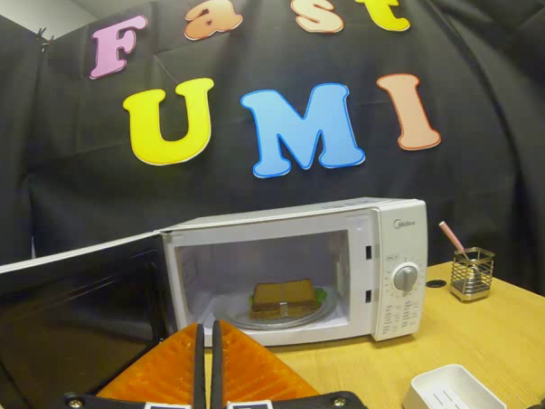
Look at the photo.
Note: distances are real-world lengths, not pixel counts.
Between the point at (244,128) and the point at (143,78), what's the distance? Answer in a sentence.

From the point at (244,128) to the point at (143,78) it is 429 millimetres.

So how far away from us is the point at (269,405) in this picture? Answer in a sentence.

The point at (269,405) lies at roughly 69 millimetres from the camera.

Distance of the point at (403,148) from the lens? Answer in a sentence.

The camera is separated from the point at (403,148) by 818 millimetres.

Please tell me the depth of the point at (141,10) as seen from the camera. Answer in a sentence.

Relative to the camera, the point at (141,10) sits at a depth of 882 millimetres.

